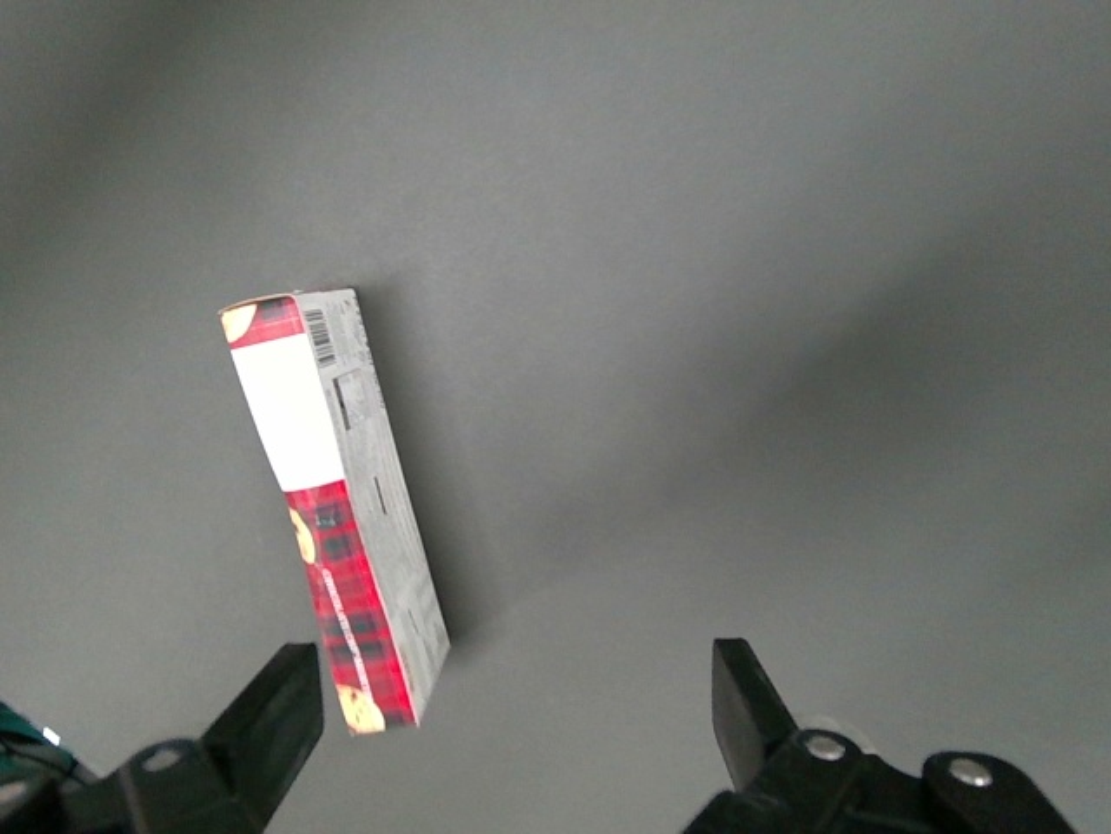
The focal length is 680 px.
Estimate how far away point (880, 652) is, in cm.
42.4
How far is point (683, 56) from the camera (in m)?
0.35
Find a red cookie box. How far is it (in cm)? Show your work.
Location: (334, 503)
Opposite edges: (284, 293), (402, 724)
Size in pixels = sqrt((402 - 284)**2 + (724 - 293)**2) = 447 px
True size ~ 23.7 cm
Depth = focal length * true size / size in pixels = 680 * 23.7 / 447 = 36.1 cm
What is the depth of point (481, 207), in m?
0.38
